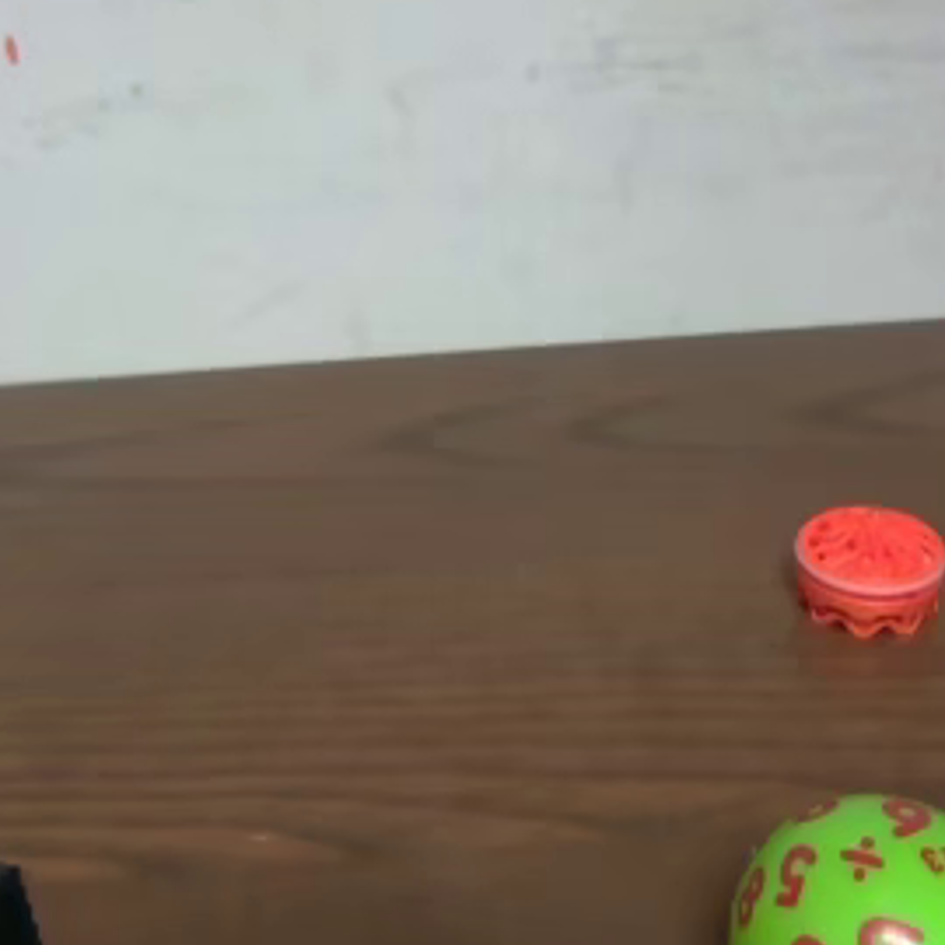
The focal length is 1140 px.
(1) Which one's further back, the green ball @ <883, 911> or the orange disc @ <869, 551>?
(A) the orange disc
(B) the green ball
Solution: (A)
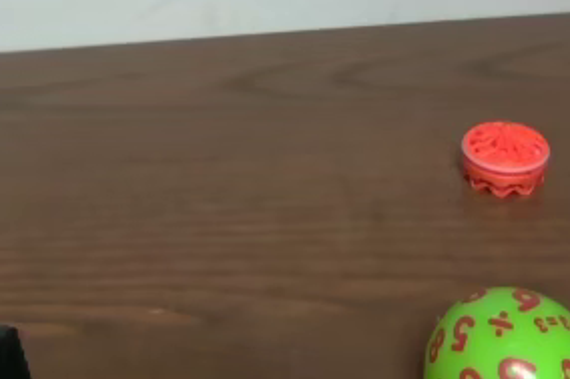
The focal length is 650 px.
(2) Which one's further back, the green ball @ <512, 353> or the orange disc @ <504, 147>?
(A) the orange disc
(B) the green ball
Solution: (A)
